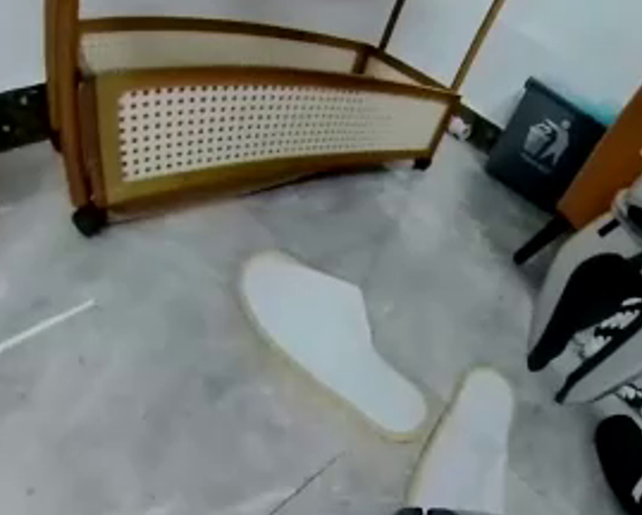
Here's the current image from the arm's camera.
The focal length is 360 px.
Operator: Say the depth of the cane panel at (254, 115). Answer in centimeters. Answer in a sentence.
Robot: The distance from the camera to the cane panel at (254, 115) is 46.9 centimeters.
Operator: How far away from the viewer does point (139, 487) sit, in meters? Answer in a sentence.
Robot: The depth of point (139, 487) is 0.246 meters.
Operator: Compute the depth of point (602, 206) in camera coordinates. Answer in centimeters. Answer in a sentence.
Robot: From the lens, point (602, 206) is about 44.1 centimeters away.
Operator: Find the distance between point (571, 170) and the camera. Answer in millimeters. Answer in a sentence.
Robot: Relative to the camera, point (571, 170) sits at a depth of 818 millimeters.
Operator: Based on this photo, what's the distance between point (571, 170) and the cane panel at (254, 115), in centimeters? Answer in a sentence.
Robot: The straight-line distance between point (571, 170) and the cane panel at (254, 115) is 81.8 centimeters.
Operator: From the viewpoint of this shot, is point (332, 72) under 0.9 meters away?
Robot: Yes
